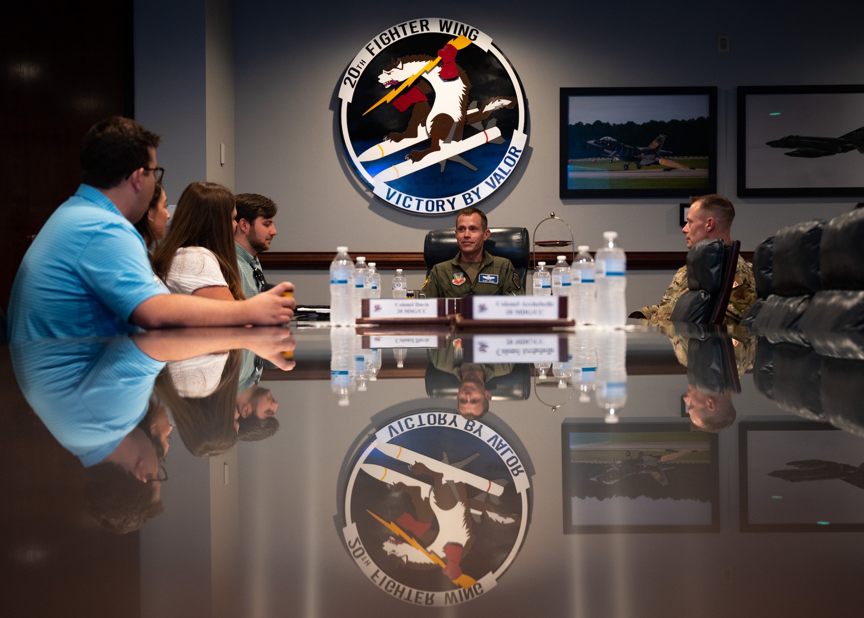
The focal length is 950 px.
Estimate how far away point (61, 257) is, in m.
2.096
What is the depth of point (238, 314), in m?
2.201
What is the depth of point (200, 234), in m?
2.646
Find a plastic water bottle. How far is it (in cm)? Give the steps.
Location: (611, 282)
Edges: (609, 232), (612, 327)
Apparent span = √((612 - 609)² + (327 - 232)²) = 95 px
True span ≈ 22.3 cm
Distance from the camera = focal length × true span / apparent span = 950 × 22.3 / 95 = 223.0 cm
